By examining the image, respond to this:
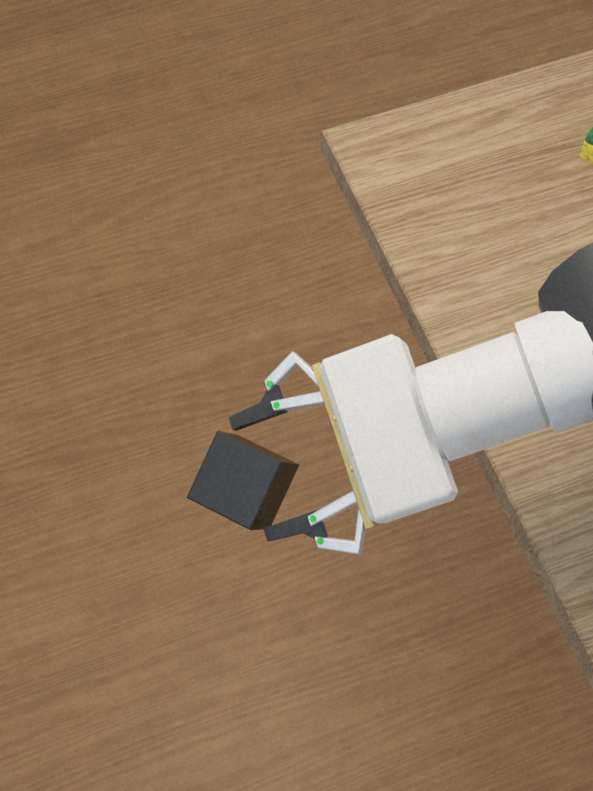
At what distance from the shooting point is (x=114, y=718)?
5.314 feet

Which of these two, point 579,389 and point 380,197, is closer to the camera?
point 579,389

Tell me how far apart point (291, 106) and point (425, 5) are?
1.189ft

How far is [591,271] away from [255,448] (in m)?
0.238

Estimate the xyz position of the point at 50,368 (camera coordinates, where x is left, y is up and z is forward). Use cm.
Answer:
(39.5, 4.4, 188.1)

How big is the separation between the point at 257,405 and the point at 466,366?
14.4 centimetres

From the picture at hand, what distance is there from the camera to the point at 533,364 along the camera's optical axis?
0.704 m

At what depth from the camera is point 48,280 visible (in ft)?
6.430

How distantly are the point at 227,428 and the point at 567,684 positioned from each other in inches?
24.86

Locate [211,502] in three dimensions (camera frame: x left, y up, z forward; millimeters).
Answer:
(55, -69, 758)

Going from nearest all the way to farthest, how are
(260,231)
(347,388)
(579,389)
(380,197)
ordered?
1. (579,389)
2. (347,388)
3. (380,197)
4. (260,231)

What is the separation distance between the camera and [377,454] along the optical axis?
73.8 cm

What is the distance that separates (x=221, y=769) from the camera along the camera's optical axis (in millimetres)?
1588

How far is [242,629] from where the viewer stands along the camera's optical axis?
167.9 centimetres

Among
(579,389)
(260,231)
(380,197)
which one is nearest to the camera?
(579,389)

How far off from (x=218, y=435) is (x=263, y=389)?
110.2 centimetres

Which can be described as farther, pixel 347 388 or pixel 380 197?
pixel 380 197

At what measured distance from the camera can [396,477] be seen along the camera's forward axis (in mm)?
734

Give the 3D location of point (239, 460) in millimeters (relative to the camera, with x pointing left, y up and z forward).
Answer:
(37, -42, 756)

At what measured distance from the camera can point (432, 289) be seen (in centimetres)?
95.2

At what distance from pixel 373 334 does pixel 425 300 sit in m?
0.966

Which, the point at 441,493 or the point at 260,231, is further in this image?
the point at 260,231

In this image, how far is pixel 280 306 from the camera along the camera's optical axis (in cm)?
193.7
